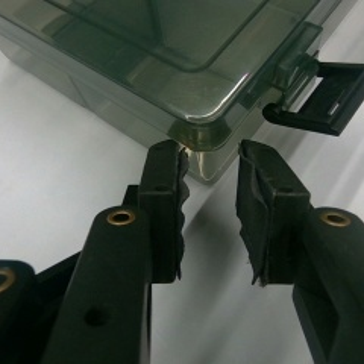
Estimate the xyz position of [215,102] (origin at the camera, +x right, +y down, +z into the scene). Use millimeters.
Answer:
(9, -21, 85)

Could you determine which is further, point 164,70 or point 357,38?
point 357,38

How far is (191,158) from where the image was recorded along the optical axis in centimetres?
9.7

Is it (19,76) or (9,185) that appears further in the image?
(19,76)

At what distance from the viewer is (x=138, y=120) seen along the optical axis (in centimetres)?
10.4

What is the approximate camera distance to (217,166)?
0.340 feet

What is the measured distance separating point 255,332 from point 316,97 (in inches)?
2.99

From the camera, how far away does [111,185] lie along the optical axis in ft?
0.423

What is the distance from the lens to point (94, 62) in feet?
0.332

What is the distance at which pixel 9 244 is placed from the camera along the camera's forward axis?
12.3 cm

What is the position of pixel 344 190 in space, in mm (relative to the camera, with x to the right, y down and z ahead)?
(59, 3, 118)

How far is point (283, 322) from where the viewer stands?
4.03 inches

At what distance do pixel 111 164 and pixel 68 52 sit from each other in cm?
4.5

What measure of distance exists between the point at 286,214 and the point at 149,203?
0.032 metres

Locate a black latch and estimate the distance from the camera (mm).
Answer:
(325, 94), 102 mm

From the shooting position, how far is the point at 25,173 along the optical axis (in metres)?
0.136

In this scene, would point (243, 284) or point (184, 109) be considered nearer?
point (184, 109)
